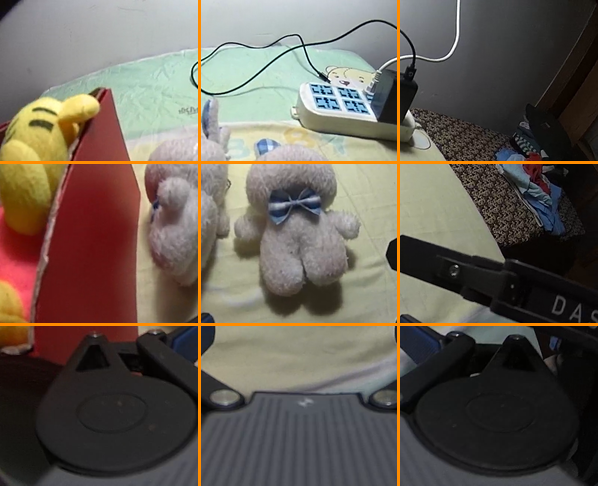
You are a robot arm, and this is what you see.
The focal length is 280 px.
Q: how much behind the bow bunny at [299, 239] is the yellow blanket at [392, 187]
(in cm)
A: 10.9 centimeters
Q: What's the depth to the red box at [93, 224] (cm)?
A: 13.2 centimeters
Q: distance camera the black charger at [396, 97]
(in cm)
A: 29.7 centimeters
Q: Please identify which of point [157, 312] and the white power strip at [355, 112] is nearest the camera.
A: point [157, 312]
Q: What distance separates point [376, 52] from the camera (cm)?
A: 54.9 centimeters
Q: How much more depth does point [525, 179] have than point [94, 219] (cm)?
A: 42.4 centimeters
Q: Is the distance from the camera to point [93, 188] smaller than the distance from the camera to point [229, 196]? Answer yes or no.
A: yes
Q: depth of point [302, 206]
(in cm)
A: 20.9 centimeters
